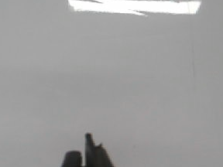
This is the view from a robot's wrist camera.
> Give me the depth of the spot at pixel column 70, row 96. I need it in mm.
341 millimetres
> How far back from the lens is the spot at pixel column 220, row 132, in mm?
345 millimetres
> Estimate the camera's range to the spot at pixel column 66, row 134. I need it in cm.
34.5 centimetres
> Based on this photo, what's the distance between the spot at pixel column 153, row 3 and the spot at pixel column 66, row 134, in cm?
14.0 centimetres
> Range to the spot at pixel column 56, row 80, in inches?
13.3 inches
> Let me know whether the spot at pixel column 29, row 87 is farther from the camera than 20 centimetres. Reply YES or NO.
YES
